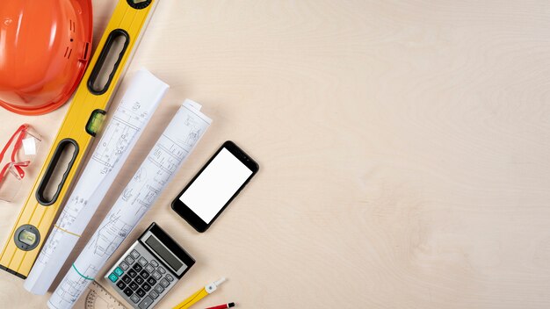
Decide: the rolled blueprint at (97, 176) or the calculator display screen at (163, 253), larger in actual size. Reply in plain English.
The rolled blueprint, by longest dimension.

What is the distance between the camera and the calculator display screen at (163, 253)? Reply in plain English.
It's roughly 1.2 metres from the lens.

